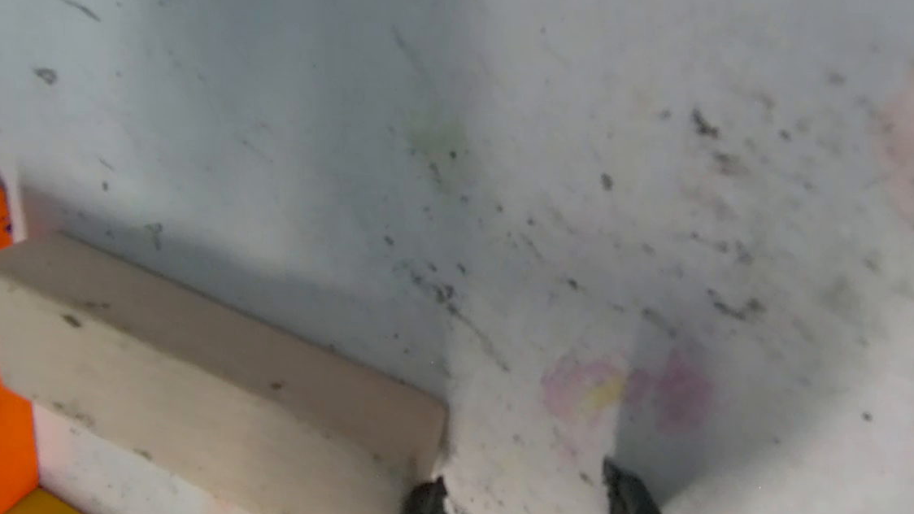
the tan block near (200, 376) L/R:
left
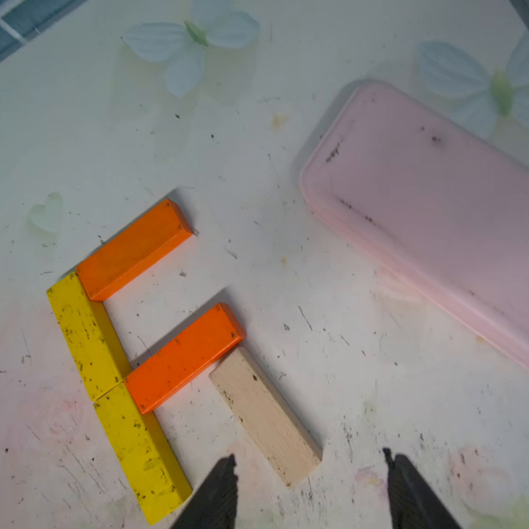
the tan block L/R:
left
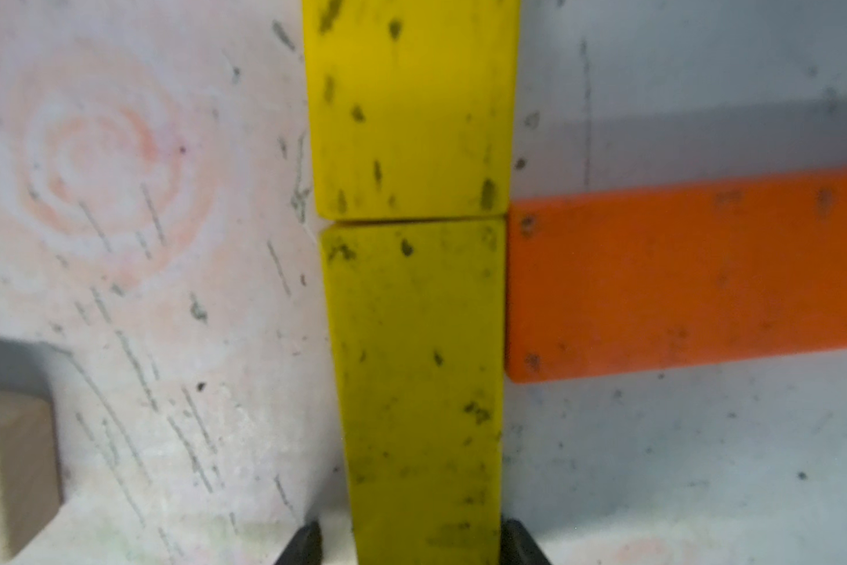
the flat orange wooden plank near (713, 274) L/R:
right
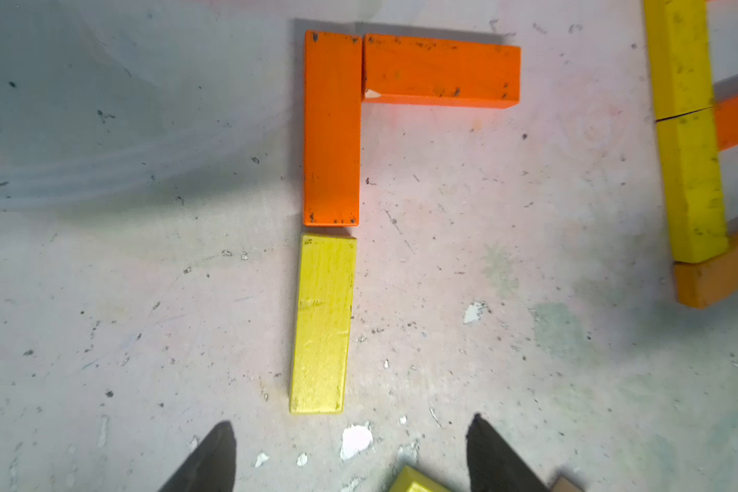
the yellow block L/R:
left
